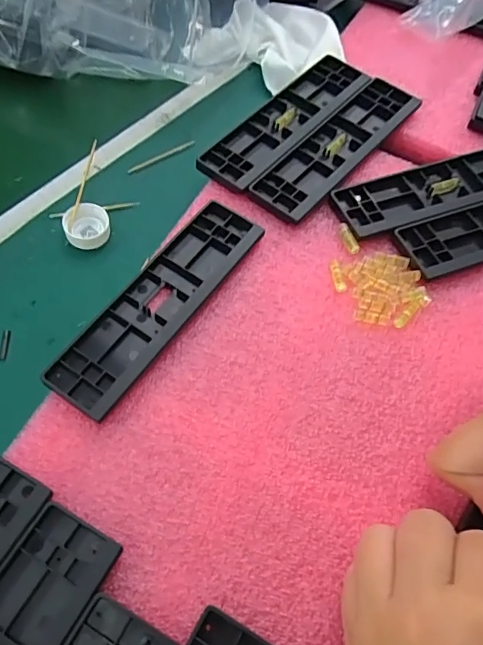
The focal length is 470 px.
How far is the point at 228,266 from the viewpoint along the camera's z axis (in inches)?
11.78

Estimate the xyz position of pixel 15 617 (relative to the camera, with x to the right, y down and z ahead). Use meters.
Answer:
(-0.096, 0.126, 0.180)

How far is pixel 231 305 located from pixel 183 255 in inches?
1.77

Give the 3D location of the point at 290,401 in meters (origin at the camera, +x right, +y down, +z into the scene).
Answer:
(0.026, 0.044, 0.257)

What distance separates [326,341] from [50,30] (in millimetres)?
339

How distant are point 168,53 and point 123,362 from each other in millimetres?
337

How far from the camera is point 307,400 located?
26.0cm

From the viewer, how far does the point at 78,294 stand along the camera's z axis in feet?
1.006

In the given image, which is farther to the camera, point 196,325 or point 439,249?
point 439,249

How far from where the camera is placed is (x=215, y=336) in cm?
27.5

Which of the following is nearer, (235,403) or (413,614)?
(413,614)

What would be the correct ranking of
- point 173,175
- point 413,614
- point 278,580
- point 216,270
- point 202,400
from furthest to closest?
point 173,175, point 216,270, point 202,400, point 278,580, point 413,614

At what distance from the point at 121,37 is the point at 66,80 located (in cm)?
6.0

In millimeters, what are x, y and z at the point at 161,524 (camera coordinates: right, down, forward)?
(-38, 97, 214)

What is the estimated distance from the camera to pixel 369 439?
251 mm

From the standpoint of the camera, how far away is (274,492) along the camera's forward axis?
0.229m

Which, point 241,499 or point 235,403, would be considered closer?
point 241,499

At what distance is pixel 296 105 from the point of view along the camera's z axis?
38.3 centimetres

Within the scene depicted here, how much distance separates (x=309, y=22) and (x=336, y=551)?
43.4cm

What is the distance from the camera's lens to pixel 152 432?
239mm

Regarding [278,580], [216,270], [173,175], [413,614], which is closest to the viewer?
[413,614]

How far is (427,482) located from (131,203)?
0.264m

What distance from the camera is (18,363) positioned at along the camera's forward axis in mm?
272
